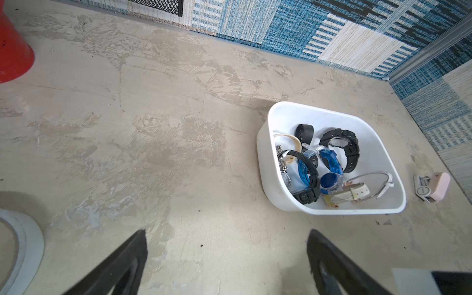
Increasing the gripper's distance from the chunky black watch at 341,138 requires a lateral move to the left.
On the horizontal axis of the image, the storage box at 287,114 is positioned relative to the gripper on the right.
